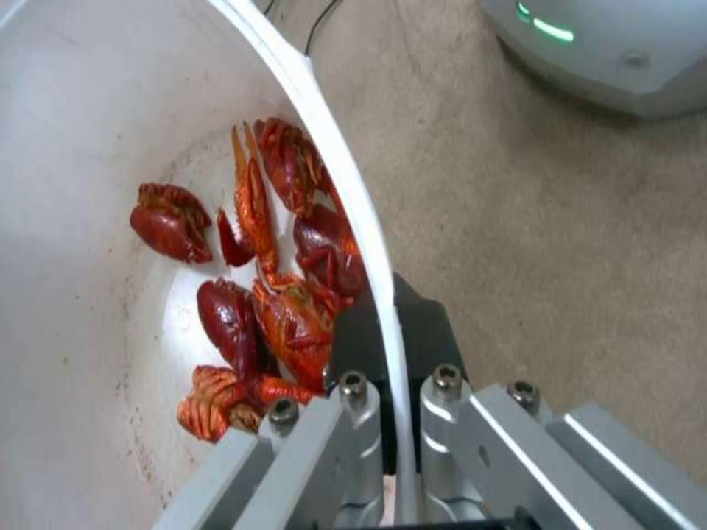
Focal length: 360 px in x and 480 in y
the spot at pixel (362,86) distance from lens	92cm.
distance camera to the spot at pixel (526,32)	55cm.
measured depth of the spot at pixel (341,53)	97cm.
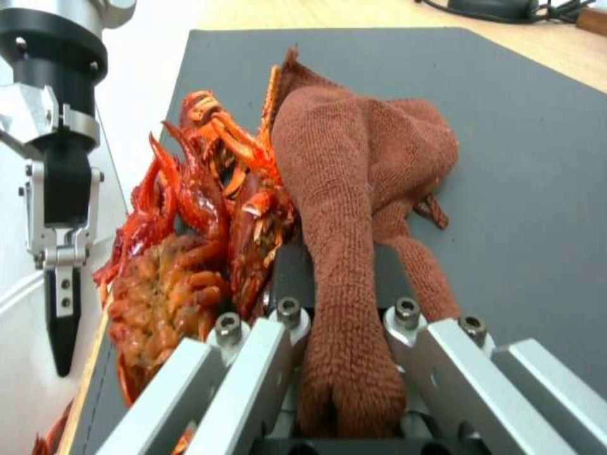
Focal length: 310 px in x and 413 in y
the spot at pixel (155,193) distance from lens	14cm.
distance camera to the spot at pixel (53,61)	22cm.
measured depth of the spot at pixel (501,289)	13cm.
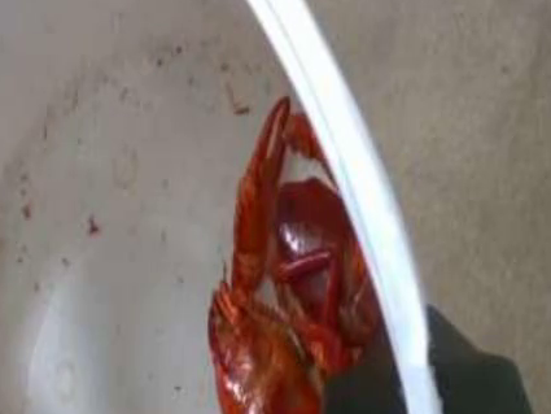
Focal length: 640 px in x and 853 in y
the spot at pixel (104,201) distance from lens	22cm.
distance camera to the spot at pixel (135,182)	21cm.
measured depth of the spot at pixel (83,127)	21cm.
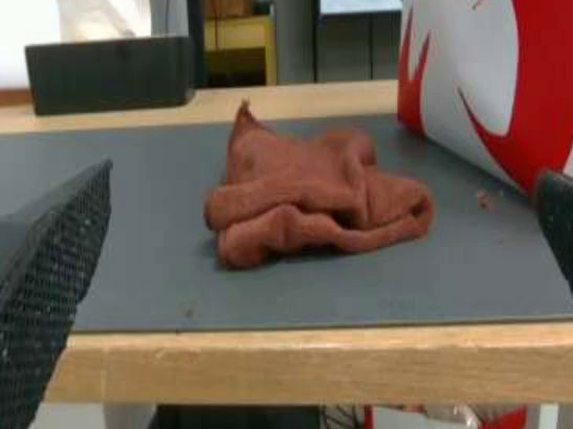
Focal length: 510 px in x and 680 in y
the spot at pixel (167,98) distance from lens	74cm.
distance camera to the spot at pixel (158,263)	30cm.
measured depth of the spot at pixel (428,267)	27cm.
